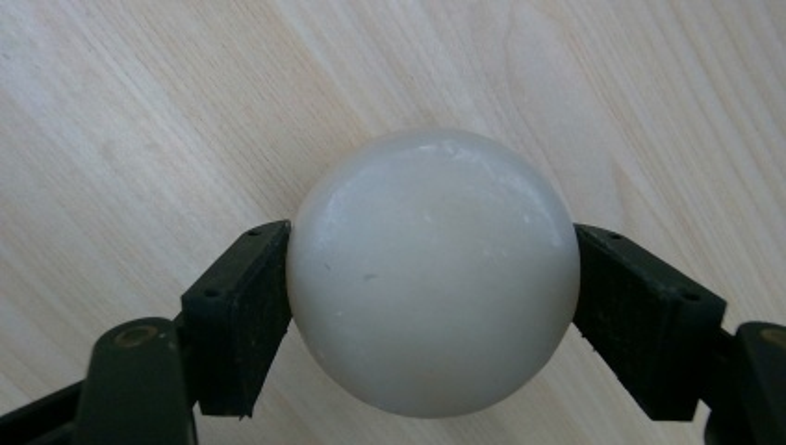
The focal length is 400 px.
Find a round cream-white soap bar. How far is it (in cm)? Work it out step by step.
Pixel: (432, 258)
Edge pixels: (330, 375), (533, 171)
Size in pixels = √((533 - 330)² + (375 - 171)²) = 288 px
Physical size ≈ 5.7 cm
Depth = focal length · physical size / size in pixels = 400 · 5.7 / 288 = 7.9 cm
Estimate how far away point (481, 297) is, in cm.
7.6
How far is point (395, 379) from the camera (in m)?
0.079
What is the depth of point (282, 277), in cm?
8.5
